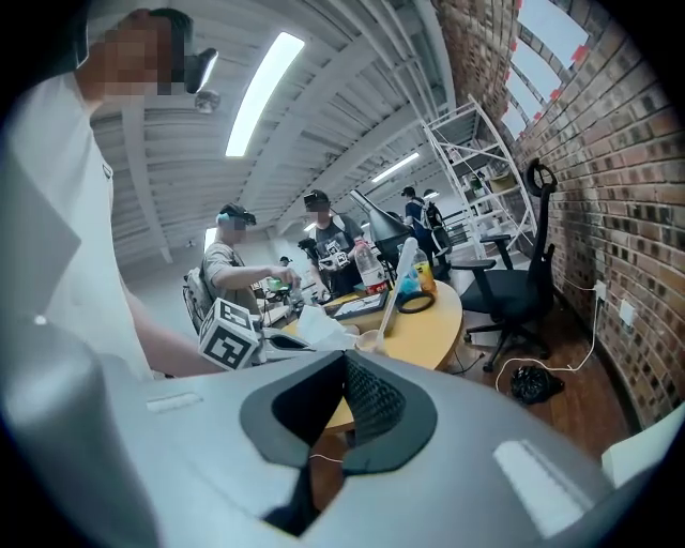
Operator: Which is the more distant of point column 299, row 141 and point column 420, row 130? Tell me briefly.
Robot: Looks like point column 420, row 130.
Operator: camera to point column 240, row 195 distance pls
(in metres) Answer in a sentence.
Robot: The camera is 2.70 m from point column 240, row 195.
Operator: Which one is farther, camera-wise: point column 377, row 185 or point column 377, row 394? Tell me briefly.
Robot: point column 377, row 185
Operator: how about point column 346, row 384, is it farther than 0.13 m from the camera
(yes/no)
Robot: no
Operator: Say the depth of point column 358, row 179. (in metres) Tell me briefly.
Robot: Roughly 3.94 m.
